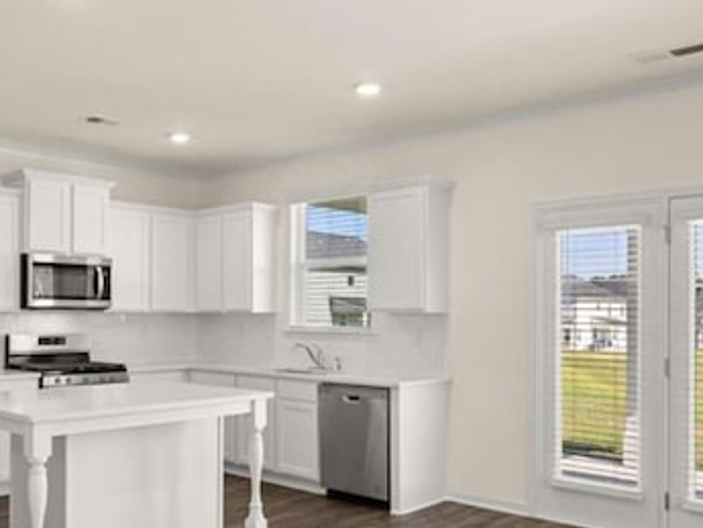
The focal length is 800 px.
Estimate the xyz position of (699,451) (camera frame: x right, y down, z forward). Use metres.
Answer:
(1.93, 1.05, 4.66)

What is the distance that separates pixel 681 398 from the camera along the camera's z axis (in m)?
4.72

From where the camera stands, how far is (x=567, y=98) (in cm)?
516

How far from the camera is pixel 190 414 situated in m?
4.02

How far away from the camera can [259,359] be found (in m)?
7.03

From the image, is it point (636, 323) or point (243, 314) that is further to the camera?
point (243, 314)

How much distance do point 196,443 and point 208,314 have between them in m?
3.17

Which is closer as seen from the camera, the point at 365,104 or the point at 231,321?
the point at 365,104

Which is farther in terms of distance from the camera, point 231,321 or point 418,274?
point 231,321

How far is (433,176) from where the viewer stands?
5796mm

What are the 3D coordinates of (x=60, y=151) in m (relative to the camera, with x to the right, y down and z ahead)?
(-2.37, -0.91, 6.39)

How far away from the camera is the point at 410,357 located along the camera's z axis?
5.97m

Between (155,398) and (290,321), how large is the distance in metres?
2.82

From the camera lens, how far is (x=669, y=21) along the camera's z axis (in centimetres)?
389

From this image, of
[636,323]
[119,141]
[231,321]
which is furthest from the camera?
[231,321]

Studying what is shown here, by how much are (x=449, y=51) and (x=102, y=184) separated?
3230mm

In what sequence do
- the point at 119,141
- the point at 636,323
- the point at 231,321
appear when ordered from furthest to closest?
the point at 231,321 → the point at 119,141 → the point at 636,323

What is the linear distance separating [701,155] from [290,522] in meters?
3.20

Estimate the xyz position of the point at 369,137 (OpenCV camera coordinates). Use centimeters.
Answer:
(13, -94, 616)

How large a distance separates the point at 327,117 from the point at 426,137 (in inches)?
33.3

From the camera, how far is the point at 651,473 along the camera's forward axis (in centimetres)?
480

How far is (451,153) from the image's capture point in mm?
5836

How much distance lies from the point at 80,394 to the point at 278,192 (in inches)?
128
